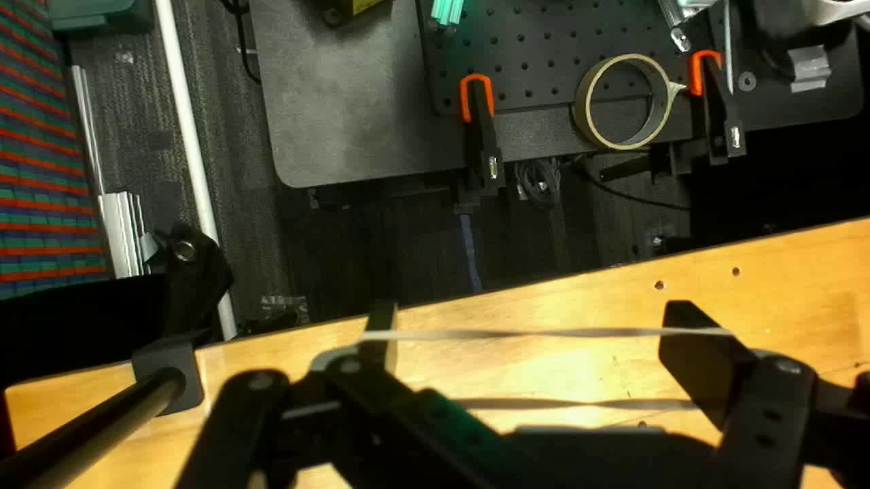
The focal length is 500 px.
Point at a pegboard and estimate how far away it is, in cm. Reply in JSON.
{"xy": [535, 59], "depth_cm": 49.8}
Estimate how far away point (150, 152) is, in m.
1.156
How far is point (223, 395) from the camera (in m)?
0.103
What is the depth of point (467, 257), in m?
1.266
